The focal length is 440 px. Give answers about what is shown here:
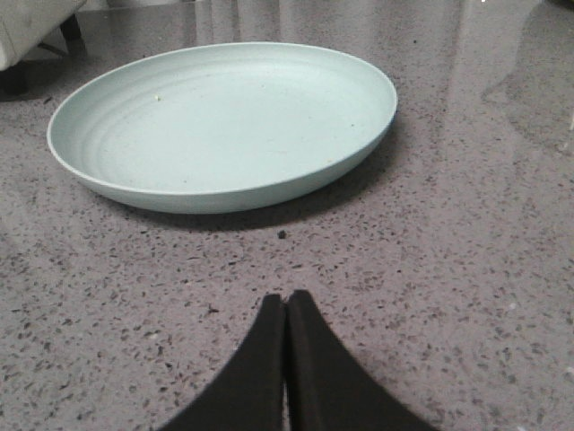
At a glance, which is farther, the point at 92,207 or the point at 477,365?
the point at 92,207

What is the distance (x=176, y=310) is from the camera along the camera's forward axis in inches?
6.81

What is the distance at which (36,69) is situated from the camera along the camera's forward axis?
0.402 meters

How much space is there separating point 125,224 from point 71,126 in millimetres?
89

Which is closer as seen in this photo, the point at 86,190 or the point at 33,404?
the point at 33,404

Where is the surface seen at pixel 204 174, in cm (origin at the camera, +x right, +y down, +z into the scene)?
(-4.5, -1.7, 24.5)

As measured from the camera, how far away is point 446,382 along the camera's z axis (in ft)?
0.475

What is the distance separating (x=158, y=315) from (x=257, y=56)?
0.771ft

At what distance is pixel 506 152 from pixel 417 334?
14.6 centimetres

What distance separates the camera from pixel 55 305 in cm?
17.8

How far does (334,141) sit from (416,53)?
18.0cm

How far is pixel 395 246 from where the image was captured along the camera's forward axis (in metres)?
0.196

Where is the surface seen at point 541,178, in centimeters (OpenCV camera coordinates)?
(13.4, -1.4, 23.3)

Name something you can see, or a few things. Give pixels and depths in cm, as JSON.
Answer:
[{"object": "plain pale mint-green plate", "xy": [224, 127], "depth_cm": 28.8}]

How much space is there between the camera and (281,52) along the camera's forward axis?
34.0 centimetres

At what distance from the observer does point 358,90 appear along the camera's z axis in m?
0.298

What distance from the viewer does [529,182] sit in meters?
0.230

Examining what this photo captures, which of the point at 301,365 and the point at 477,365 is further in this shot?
the point at 477,365
